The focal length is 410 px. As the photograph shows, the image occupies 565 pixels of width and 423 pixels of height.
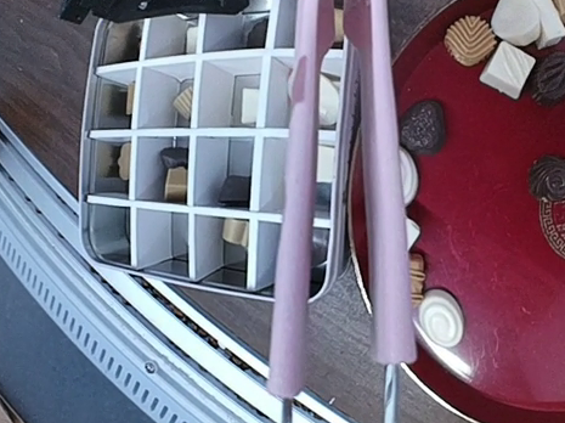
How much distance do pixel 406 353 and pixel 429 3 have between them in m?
0.239

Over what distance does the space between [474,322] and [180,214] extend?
0.723 ft

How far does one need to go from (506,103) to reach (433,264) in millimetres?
110

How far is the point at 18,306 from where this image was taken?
0.389 metres

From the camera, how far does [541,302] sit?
0.714 feet

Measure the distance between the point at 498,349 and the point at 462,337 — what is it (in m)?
0.027

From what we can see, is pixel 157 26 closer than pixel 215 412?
Yes

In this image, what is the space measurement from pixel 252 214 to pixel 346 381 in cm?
13.8

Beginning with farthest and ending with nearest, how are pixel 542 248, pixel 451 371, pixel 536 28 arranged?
pixel 451 371, pixel 542 248, pixel 536 28

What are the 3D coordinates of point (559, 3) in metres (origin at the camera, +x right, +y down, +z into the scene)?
(0.157, -0.124, 0.180)

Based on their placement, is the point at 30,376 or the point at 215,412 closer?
the point at 215,412

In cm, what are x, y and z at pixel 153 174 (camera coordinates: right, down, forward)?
(-8.7, -2.5, 26.8)

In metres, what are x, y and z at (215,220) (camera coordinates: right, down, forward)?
(-0.044, 0.006, 0.271)

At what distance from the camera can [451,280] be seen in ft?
0.779

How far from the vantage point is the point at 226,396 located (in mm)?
306

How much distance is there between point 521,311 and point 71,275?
1.214 ft

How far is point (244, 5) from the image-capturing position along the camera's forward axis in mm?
228

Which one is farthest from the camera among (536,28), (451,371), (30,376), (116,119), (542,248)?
(30,376)

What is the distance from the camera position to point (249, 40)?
25.5 centimetres

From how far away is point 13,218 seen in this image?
38.0 centimetres

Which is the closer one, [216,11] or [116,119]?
[216,11]

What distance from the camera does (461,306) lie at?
0.236m

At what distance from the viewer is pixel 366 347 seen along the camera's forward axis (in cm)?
26.3
